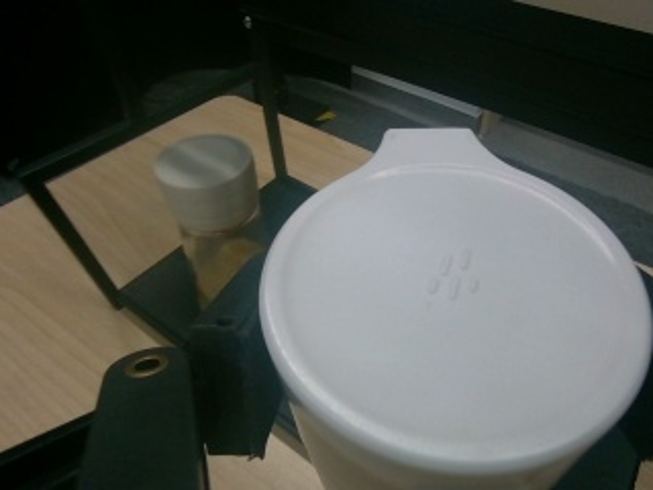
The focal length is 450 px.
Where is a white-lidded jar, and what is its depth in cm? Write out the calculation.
Position in the image: (456, 297)
Opposite edges: (260, 309), (649, 309)
Apparent size = 649 - 260 = 389 px
Real size ~ 6.1 cm
Distance = focal length * real size / apparent size = 450 * 6.1 / 389 = 7.1 cm
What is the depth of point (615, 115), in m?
0.23
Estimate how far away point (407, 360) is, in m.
0.06
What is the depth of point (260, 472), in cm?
30.6
